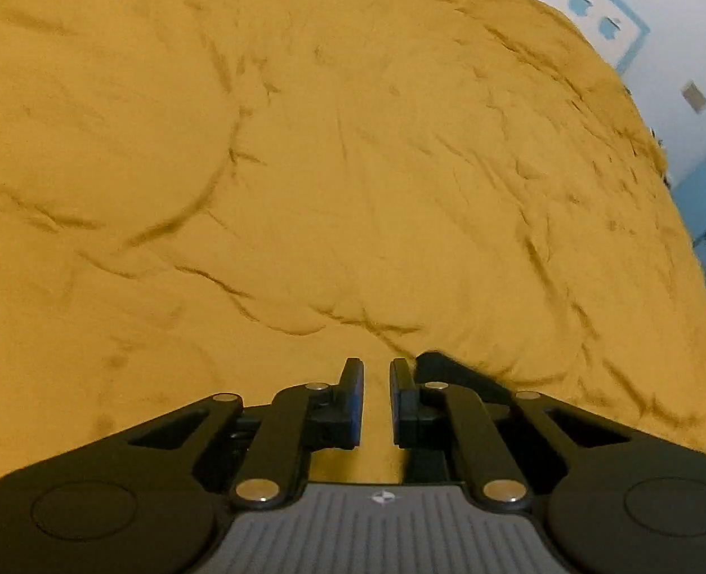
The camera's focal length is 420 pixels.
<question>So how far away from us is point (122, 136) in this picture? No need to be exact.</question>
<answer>Looks like 0.24 m.</answer>
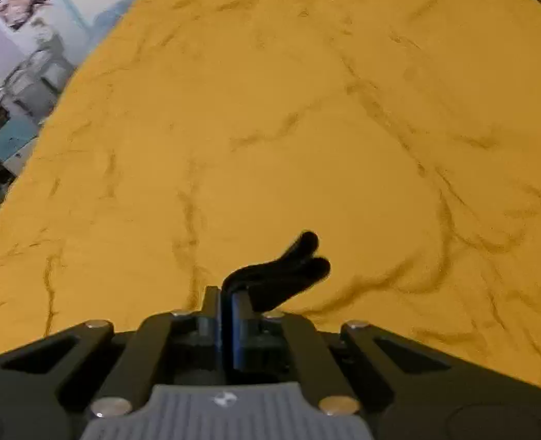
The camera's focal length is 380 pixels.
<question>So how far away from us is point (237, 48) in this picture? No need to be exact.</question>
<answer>Looks like 0.88 m.</answer>
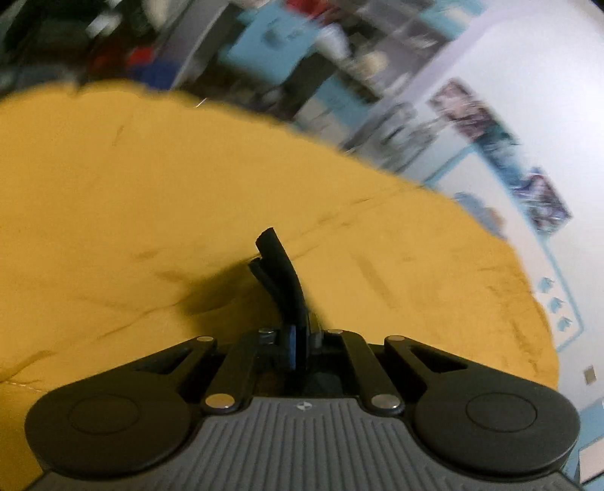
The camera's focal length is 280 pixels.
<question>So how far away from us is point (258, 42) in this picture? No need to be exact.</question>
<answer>Looks like 1.16 m.</answer>
